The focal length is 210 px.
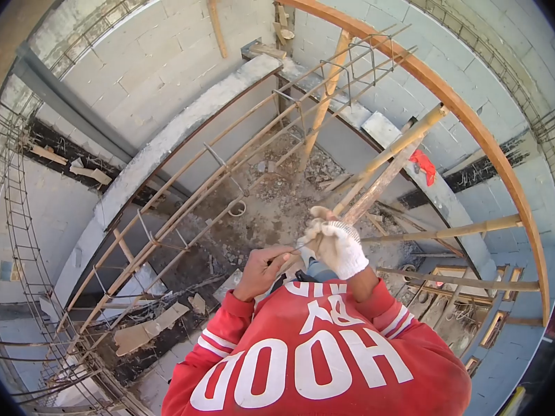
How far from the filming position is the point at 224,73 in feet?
6.307

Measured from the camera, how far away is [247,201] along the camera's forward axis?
3650 mm

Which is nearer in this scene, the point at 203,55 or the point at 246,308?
the point at 246,308

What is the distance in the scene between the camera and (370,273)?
1.333ft

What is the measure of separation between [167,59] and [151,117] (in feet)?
2.137

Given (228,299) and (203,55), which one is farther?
(203,55)

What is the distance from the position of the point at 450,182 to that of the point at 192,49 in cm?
294.6

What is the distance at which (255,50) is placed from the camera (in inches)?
76.89

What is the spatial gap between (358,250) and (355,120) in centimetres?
169.4

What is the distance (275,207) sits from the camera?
363.3cm

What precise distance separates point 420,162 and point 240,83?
1.868 meters

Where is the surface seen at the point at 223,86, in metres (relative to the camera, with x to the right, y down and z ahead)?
(-0.515, -1.162, 1.748)

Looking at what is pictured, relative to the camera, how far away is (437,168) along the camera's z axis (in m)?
1.871

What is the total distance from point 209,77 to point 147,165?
44.94 inches

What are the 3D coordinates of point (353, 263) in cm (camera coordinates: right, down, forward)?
(14.6, 10.8, 38.4)

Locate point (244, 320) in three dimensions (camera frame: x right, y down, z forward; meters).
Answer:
(-0.069, 0.240, 0.406)

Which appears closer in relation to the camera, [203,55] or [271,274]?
[271,274]

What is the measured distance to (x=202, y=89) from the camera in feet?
6.532

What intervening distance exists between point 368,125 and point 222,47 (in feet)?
5.256

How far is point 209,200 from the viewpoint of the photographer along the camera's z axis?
11.306 ft

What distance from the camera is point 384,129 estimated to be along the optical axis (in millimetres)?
1693
